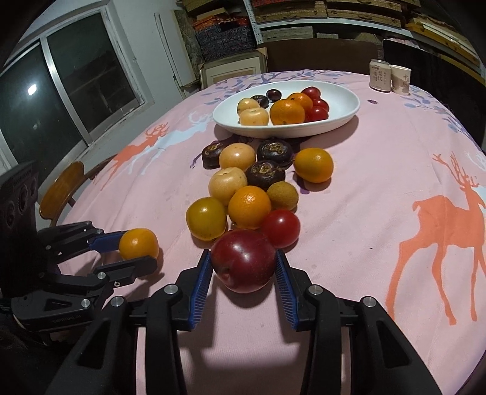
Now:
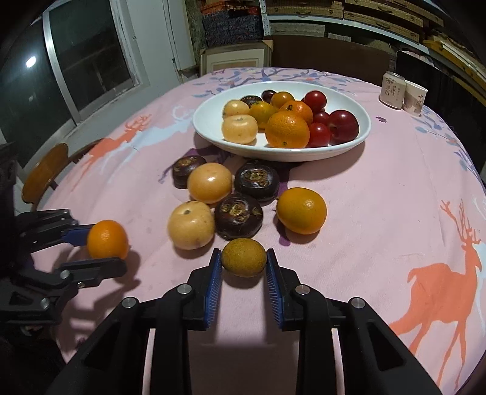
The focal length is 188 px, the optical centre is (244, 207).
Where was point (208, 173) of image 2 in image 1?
[236, 149]
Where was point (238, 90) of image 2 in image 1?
[246, 92]
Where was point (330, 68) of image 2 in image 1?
[323, 66]
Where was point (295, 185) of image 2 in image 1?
hidden
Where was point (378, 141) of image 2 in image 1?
[370, 118]
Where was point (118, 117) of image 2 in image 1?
[128, 135]
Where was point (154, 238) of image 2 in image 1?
hidden
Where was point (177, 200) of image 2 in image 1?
[210, 177]
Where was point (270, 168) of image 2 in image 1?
[284, 142]
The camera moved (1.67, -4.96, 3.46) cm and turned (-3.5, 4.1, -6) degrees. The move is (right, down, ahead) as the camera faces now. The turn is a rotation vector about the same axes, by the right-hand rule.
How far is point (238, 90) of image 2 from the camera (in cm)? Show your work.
In image 1: (246, 92)
Lens distortion: too large to triangulate
Estimated depth ~ 30.7 cm
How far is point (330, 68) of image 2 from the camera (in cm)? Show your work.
In image 1: (323, 66)
Lens distortion: too large to triangulate
Estimated depth ~ 90.2 cm
